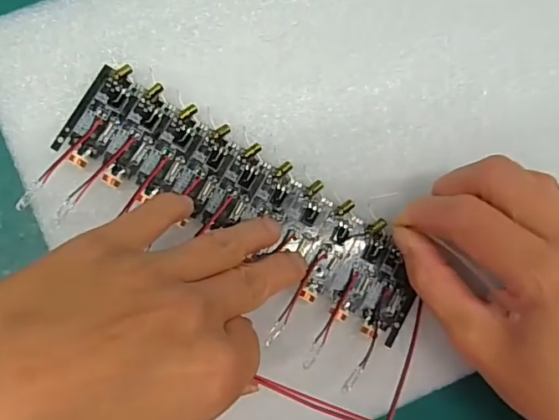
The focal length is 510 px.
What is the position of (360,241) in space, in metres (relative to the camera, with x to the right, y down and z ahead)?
(0.034, 0.013, 0.224)

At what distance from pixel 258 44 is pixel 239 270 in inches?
4.15

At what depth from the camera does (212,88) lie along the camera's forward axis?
8.59 inches

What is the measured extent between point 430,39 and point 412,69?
0.64 inches

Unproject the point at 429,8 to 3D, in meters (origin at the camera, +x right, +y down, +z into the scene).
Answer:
(0.068, -0.092, 0.237)

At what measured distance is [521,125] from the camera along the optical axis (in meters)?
0.24

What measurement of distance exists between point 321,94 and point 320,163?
0.03m

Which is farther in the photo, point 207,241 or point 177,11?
point 177,11

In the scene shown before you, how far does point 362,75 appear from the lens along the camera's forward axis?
0.23m

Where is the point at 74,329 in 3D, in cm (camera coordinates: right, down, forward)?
(-5.1, 2.9, 12.4)

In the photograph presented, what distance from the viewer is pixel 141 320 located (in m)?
0.13

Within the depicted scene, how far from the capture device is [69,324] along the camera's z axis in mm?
124

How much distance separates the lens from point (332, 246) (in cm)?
22.2

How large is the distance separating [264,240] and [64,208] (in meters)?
0.08

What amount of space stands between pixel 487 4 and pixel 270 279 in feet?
0.54

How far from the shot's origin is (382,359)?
0.729 ft

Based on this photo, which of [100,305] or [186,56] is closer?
[100,305]

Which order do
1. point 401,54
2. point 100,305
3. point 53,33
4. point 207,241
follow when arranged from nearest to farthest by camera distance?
point 100,305
point 207,241
point 53,33
point 401,54

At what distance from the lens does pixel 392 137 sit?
232 mm

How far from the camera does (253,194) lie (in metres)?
0.22

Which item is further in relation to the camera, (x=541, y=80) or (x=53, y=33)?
(x=541, y=80)

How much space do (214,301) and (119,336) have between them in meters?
0.03

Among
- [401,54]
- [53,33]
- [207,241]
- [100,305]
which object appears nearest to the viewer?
[100,305]
